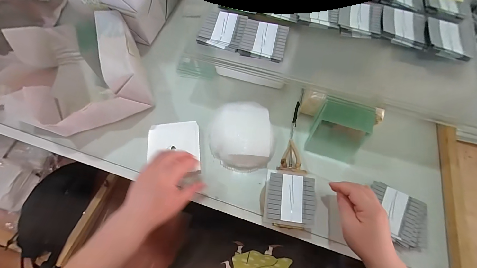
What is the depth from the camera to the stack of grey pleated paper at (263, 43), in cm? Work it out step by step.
Opposite edges: (242, 36), (285, 45)
Actual size across the line of sight ≈ 8.1 cm
Apparent size = √((285 - 242)² + (45 - 36)²) = 44 px
Focal length ≈ 210 px
Depth = focal length × actual size / apparent size = 210 × 8.1 / 44 = 38.7 cm
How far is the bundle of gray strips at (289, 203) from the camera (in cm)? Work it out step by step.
Opposite edges: (289, 174), (289, 225)
Actual size across the line of sight ≈ 9.0 cm
Apparent size = 225 - 174 = 51 px
Depth = focal length × actual size / apparent size = 210 × 9.0 / 51 = 37.1 cm
